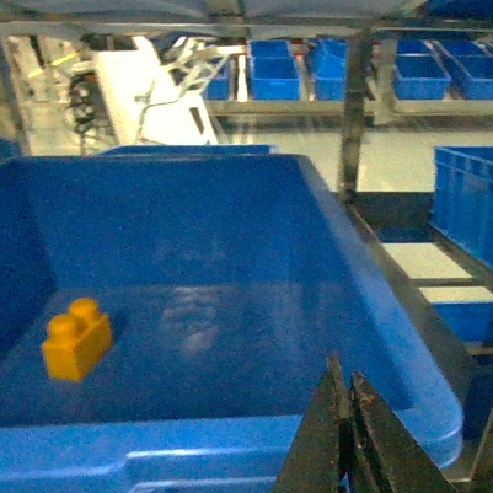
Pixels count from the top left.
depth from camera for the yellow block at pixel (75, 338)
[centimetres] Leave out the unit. 45.9
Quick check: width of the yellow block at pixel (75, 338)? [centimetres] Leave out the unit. 7.3
